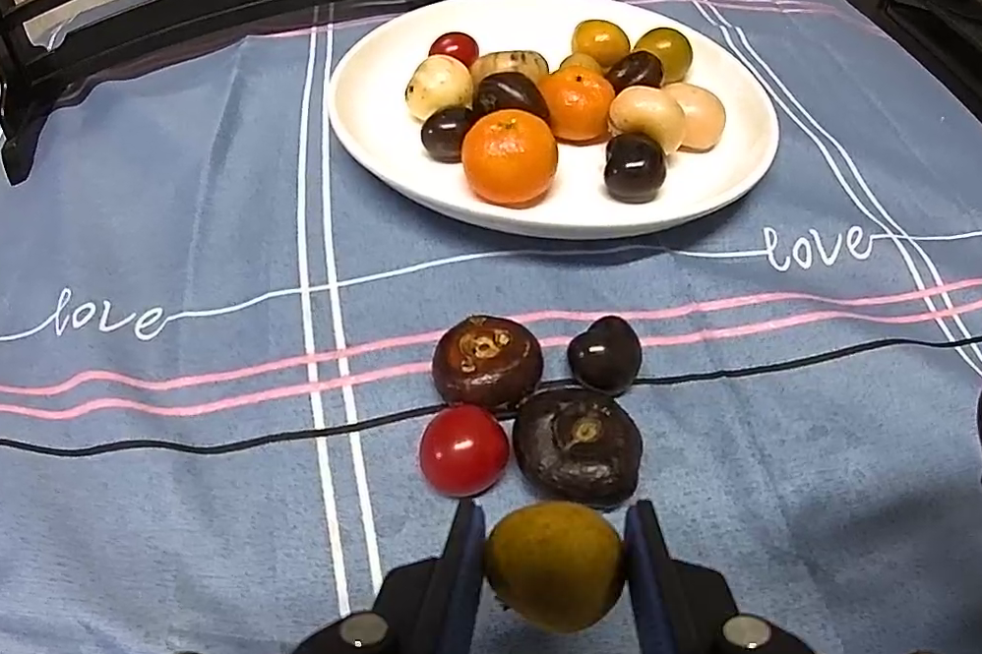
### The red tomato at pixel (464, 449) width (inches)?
Around 1.3 inches, I'd say.

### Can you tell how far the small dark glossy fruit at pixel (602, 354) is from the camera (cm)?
The depth is 23.1 centimetres.

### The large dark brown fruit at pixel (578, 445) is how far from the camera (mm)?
208 millimetres, roughly.

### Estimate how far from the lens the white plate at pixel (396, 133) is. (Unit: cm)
Approximately 31.3 centimetres.

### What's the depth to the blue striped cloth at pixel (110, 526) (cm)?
It's about 18.5 centimetres away.

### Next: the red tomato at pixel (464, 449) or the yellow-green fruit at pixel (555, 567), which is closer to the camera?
The yellow-green fruit is closer to the camera.

